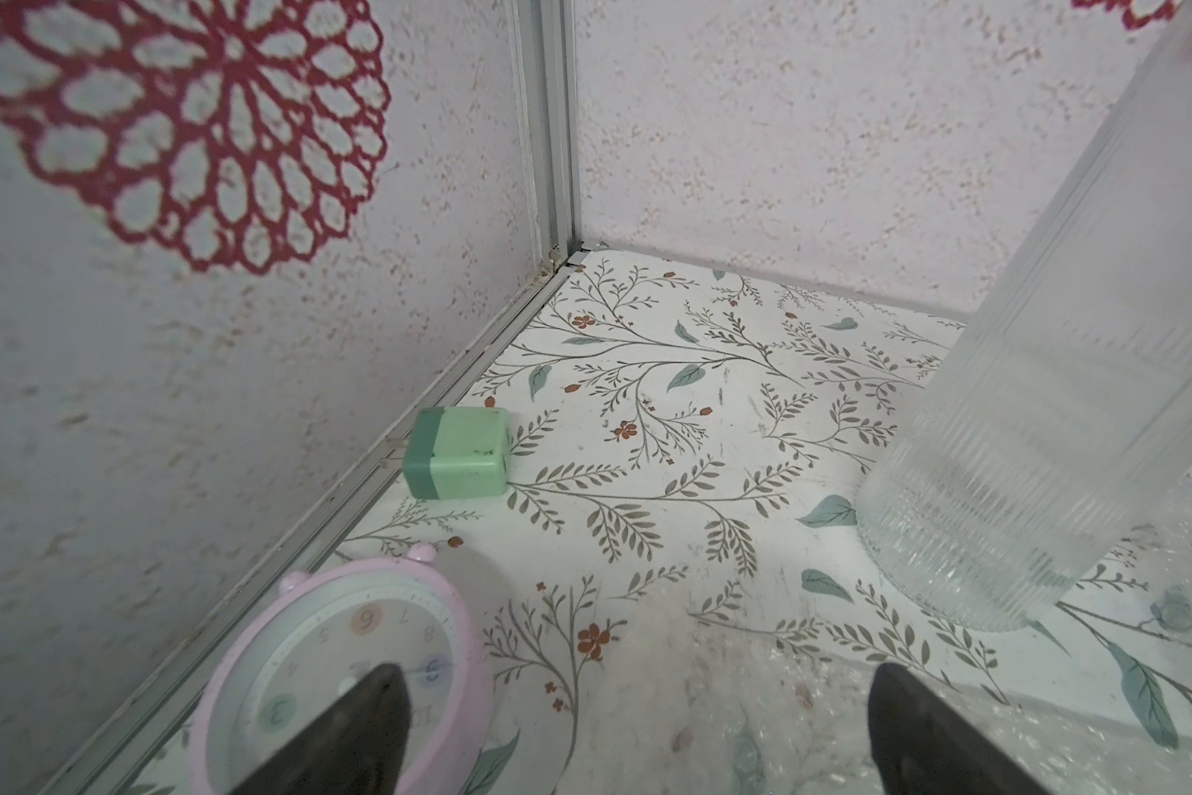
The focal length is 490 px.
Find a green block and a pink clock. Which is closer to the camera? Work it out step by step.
Green block: at (459, 439), depth ≈ 23.2 cm
Pink clock: at (377, 610), depth ≈ 17.9 cm
Comparison: 17.9 < 23.2
Answer: pink clock
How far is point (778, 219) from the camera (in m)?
0.397
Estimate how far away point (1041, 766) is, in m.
0.169
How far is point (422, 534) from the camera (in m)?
0.227
